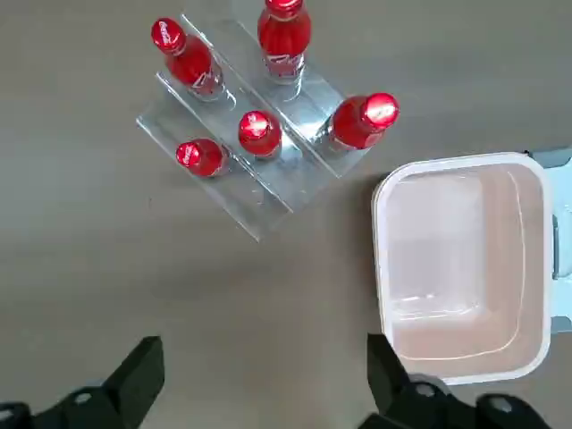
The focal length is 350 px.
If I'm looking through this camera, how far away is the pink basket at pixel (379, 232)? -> Looks like 47.1 centimeters.
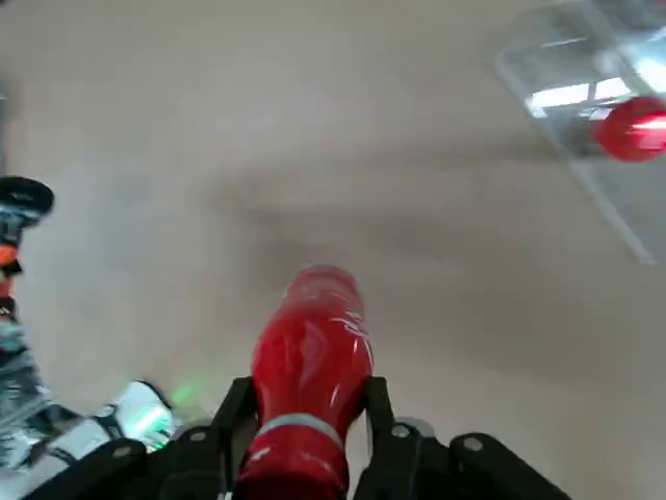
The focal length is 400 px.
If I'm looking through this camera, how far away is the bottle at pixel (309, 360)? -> Looks like 14.0 centimeters.
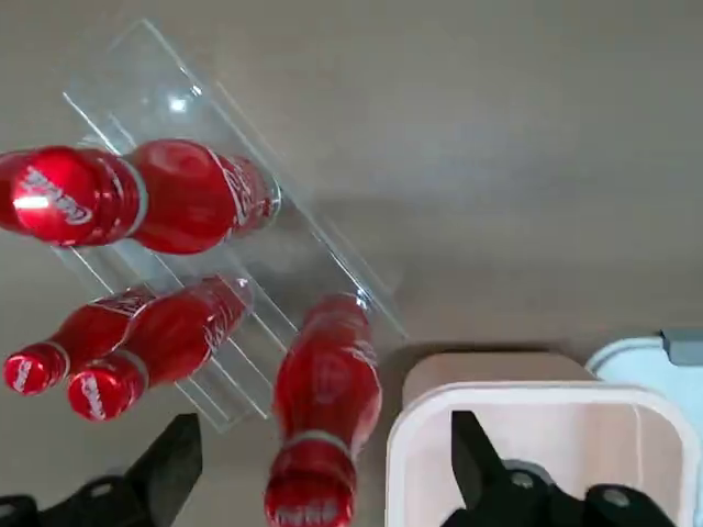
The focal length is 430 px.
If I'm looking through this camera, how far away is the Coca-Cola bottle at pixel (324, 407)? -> Looks like 15.8 centimeters.
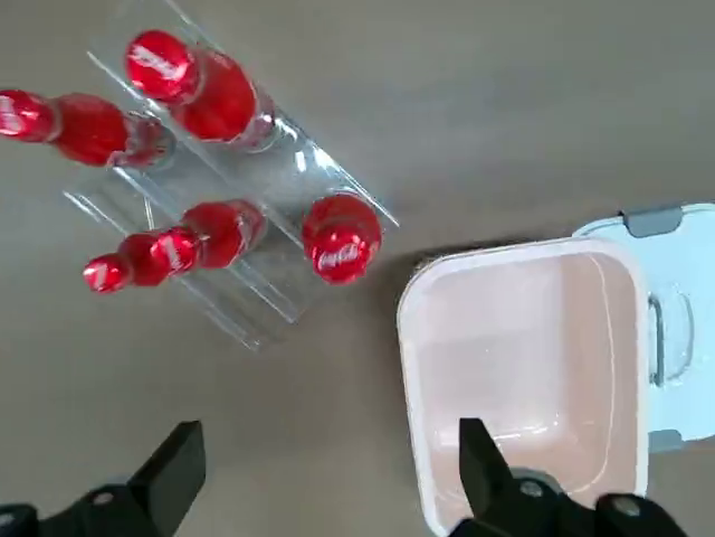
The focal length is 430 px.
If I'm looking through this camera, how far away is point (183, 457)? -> Looks like 12.2 centimeters.
